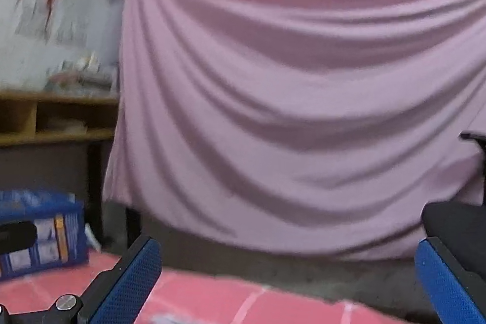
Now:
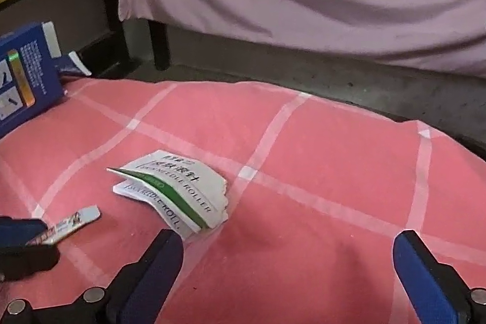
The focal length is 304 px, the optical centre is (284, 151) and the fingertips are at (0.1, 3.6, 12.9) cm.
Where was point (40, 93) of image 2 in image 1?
[73, 256]
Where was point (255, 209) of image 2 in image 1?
out of view
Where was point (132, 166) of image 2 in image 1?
[154, 321]
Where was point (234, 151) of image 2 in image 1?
[219, 319]
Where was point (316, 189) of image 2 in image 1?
out of view
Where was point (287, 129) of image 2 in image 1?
[254, 307]
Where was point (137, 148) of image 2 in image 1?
[155, 309]
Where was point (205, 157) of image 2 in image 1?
[200, 321]
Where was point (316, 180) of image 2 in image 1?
out of view
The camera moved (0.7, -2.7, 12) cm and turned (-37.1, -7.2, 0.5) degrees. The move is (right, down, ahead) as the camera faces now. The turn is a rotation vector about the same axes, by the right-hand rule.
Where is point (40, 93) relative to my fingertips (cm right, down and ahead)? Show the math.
In image 1: (73, 256)
Lens distortion: too large to triangulate
Estimated depth ≈ 20.3 cm
Right of the camera ≈ -21.9 cm
Down from the camera ≈ -5.2 cm
Offset = (right, down, depth) − fingertips = (-21.9, -5.2, 20.3) − (0.1, 3.6, 12.9) = (-22.0, -8.8, 7.4) cm
Between the fingers? no
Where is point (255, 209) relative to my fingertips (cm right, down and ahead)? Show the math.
In image 1: out of view, so can't triangulate
Estimated depth ≈ 16.3 cm
Right of the camera = (x − centre x) × depth / focal length = (255 − 284) × 16.3 / 304 = -1.6 cm
Down from the camera = (y − centre y) × depth / focal length = (209 − 151) × 16.3 / 304 = 3.1 cm
Offset = (right, down, depth) − fingertips = (-1.6, 3.1, 16.3) − (0.1, 3.6, 12.9) = (-1.7, -0.5, 3.4) cm
Between the fingers? no
